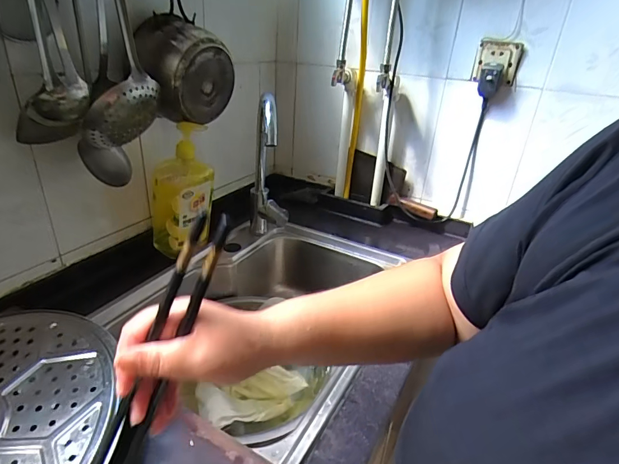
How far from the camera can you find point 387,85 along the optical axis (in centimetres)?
88.3

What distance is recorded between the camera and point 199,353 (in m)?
0.26

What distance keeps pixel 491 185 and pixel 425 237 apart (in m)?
0.20

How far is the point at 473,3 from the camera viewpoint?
83.3 cm

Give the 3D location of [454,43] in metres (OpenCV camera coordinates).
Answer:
(0.321, -0.417, 0.874)

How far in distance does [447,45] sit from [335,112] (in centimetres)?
32.8

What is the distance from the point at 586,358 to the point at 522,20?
84.6cm

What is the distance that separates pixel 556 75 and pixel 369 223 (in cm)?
51.8

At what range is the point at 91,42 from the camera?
2.095 feet

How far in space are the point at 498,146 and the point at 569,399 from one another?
837 mm

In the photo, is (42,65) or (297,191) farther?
(297,191)

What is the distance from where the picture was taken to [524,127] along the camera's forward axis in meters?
0.86

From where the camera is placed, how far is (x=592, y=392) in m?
0.17

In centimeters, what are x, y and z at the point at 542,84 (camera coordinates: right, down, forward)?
(48.5, -30.6, 82.2)

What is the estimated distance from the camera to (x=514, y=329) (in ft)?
0.73

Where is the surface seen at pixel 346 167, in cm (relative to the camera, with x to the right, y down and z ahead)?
(10.3, -17.7, 108.7)

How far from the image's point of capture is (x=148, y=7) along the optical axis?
75.4cm

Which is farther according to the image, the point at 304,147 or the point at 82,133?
the point at 304,147

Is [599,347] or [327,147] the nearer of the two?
[599,347]

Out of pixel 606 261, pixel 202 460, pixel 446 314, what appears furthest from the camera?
pixel 202 460

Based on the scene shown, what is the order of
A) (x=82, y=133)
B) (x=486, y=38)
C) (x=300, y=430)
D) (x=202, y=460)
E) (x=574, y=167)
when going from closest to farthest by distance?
(x=574, y=167)
(x=202, y=460)
(x=300, y=430)
(x=82, y=133)
(x=486, y=38)

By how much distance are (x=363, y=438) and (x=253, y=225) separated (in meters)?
0.62

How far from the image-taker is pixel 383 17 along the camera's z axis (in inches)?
37.54
